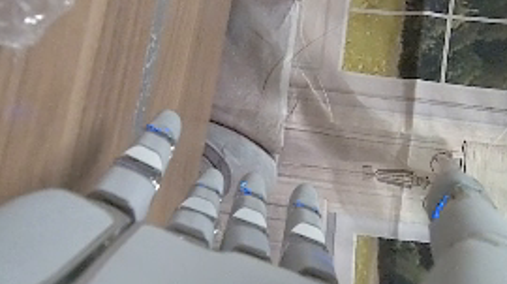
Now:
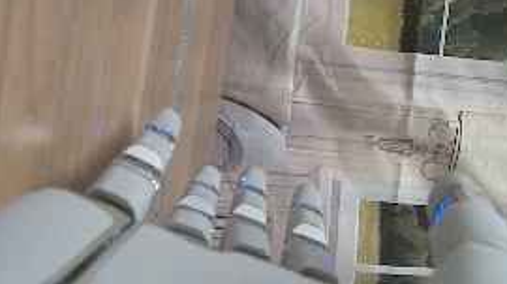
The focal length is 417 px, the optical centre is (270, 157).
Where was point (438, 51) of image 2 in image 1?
[439, 78]
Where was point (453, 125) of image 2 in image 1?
[456, 155]
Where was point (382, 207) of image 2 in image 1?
[380, 244]
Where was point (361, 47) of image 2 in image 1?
[358, 73]
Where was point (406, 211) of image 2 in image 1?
[407, 249]
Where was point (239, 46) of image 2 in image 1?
[230, 69]
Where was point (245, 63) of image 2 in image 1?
[236, 86]
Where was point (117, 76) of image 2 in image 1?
[40, 47]
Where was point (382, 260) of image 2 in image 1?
out of view
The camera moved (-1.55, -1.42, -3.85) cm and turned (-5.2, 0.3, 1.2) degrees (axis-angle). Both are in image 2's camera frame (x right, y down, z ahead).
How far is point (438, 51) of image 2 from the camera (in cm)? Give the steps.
Same point in image 1: (439, 78)
Lens distortion: small, but non-square pixels can throw off triangulation
Depth by eye ≈ 55.8 cm
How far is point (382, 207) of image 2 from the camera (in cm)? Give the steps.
Same point in image 1: (380, 244)
Lens distortion: small, but non-square pixels can throw off triangulation
Depth by eye ≈ 59.4 cm
